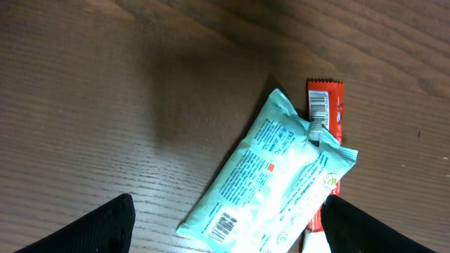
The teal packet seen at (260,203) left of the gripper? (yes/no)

No

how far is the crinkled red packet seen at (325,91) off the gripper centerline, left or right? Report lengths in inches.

Right 3.2 inches

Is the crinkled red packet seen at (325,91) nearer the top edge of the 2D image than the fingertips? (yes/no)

Yes

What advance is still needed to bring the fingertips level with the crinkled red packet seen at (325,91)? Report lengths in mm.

107 millimeters

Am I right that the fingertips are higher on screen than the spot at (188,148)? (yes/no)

No

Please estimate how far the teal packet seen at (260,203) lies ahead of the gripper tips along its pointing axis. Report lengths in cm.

5.3 centimeters

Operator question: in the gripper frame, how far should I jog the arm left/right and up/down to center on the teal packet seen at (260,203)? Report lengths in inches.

Right 1.0 inches and down 2.0 inches

